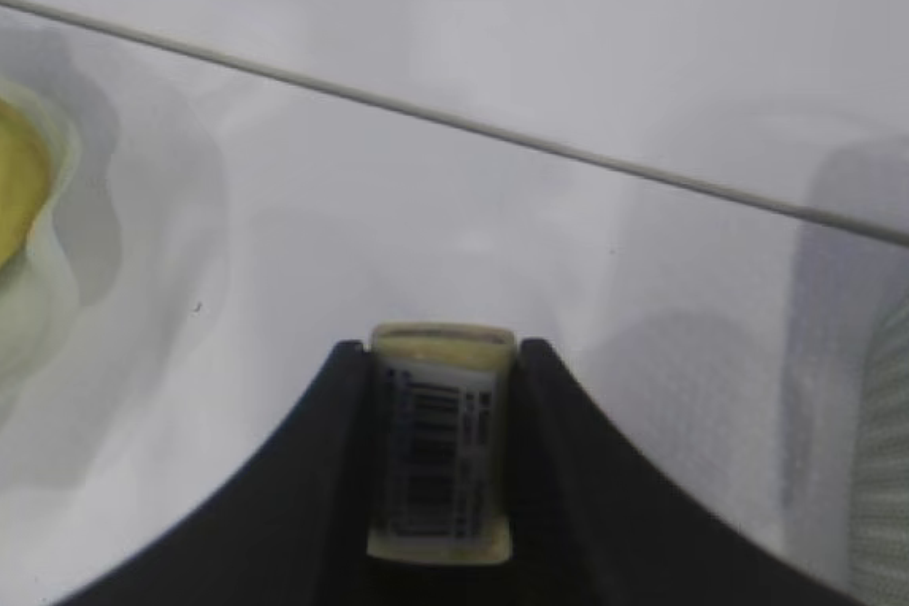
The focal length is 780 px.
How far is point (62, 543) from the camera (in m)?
0.29
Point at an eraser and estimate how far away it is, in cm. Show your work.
Pixel: (441, 444)
Edges: (440, 565), (442, 324)
Size in the image = sqrt((442 - 440)^2 + (565 - 324)^2) = 241 px
Real size: about 3.4 cm
Depth = focal length * real size / size in the image = 780 * 3.4 / 241 = 11.0 cm
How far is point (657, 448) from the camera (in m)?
0.30
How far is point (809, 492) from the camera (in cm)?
29.7
